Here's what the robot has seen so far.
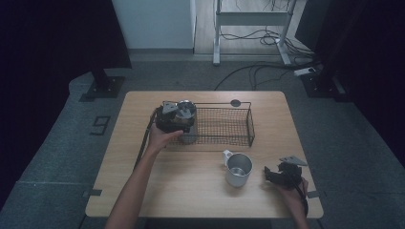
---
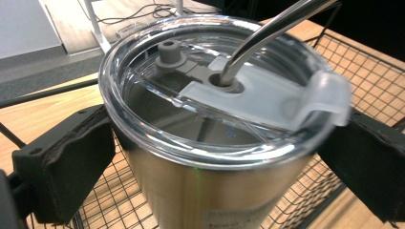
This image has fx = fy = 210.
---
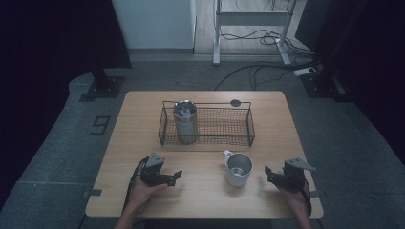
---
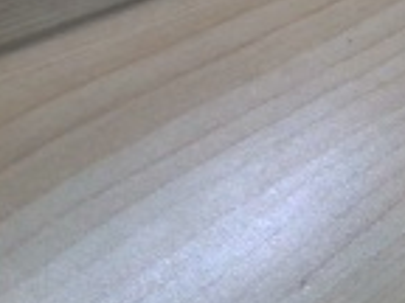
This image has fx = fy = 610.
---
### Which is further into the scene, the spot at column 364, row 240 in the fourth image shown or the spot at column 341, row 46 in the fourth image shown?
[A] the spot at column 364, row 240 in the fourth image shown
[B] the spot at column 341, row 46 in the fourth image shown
B

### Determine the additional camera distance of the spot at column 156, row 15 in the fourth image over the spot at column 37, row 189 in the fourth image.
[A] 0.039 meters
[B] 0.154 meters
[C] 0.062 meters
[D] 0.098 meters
A

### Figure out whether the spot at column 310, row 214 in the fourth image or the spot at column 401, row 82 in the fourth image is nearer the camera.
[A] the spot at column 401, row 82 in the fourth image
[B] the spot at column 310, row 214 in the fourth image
B

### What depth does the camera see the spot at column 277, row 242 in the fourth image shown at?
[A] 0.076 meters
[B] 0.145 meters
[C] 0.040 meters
B

